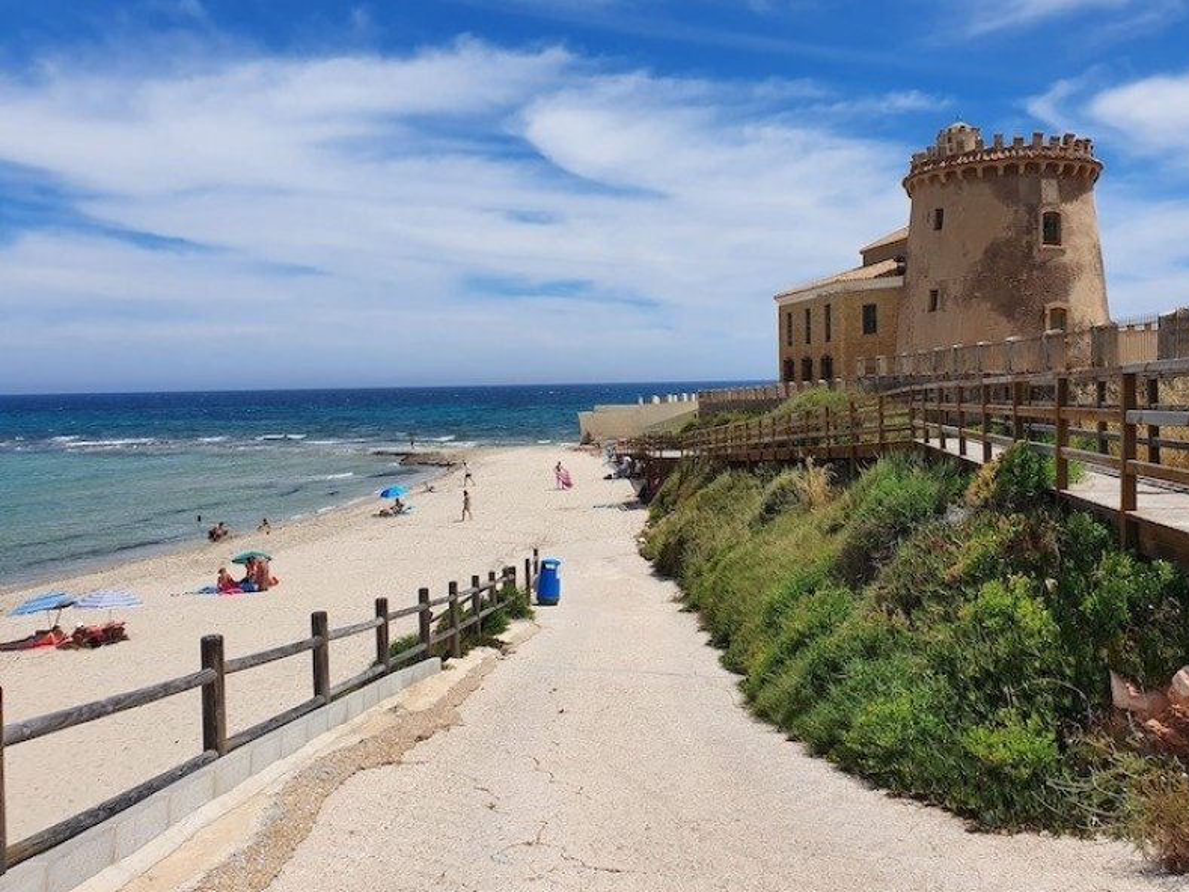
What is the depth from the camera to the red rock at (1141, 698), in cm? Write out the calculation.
Opposite edges: (1109, 682), (1167, 706)
Physical size across the view ≈ 39.9 cm
Size in the image = √((1167 − 1109)² + (706 − 682)²) = 63 px
Focal length ≈ 1010 px
Distance = focal length × physical size / size in the image = 1010 × 39.9 / 63 = 639.7 cm
